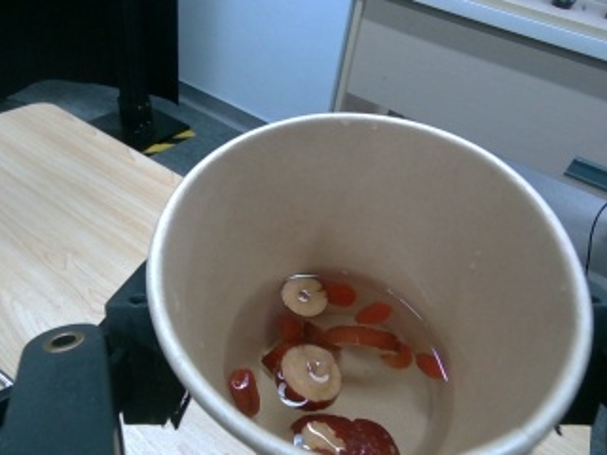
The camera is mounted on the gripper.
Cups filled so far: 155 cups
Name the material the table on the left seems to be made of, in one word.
Wood
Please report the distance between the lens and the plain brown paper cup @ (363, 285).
It's about 0.5 ft away.
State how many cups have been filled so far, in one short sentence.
So far, 155 cups have been filled.
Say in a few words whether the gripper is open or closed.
Open, around the cup
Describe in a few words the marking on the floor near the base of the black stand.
Yellow and black stripes
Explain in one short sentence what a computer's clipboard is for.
It temporarily holds copied or cut data so it can be pasted elsewhere.
